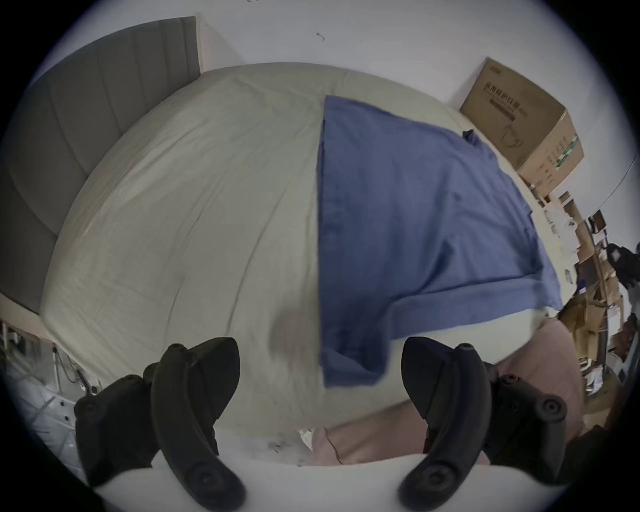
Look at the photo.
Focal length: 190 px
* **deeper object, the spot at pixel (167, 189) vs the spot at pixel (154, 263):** The spot at pixel (167, 189)
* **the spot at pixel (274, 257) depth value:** 163 millimeters
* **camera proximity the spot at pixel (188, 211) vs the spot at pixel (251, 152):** The spot at pixel (188, 211)
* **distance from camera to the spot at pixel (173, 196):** 175 millimeters
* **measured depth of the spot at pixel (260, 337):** 137 millimeters
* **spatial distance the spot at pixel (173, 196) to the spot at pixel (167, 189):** 19 millimeters
